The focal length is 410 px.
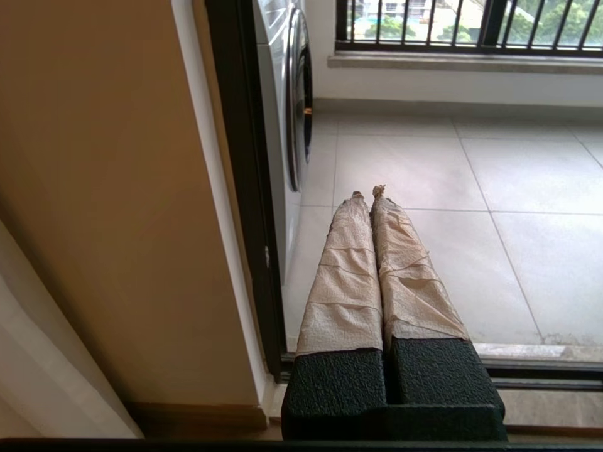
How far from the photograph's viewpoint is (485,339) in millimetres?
1090

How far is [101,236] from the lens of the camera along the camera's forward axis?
0.599 meters

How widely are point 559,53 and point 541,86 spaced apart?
0.175m

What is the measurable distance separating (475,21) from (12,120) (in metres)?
2.023

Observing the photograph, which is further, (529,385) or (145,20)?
(529,385)

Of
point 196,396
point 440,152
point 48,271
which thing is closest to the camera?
point 48,271

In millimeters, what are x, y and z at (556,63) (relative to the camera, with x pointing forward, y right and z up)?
(1847, 1222, 782)

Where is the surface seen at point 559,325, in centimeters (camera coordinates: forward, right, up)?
(111.2, 74.9, -28.9)

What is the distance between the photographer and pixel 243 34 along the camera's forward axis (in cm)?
50.0

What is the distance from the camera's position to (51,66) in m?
0.448

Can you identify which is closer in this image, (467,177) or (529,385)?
(529,385)

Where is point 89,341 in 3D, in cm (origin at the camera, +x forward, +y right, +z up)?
(76.9, -38.6, -21.2)

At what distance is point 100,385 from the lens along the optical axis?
72.9cm

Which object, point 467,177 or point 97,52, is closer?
point 97,52

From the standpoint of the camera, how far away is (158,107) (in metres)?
0.467

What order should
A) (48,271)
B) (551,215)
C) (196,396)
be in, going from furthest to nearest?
(551,215) → (196,396) → (48,271)

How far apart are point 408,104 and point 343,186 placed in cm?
72.9

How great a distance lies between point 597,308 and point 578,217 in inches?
17.33

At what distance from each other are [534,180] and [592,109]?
724 mm

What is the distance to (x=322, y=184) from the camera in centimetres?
168.7

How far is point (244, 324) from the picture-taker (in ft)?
2.424

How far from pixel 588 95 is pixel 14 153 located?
7.628 ft

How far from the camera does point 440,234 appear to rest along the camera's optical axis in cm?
143.0
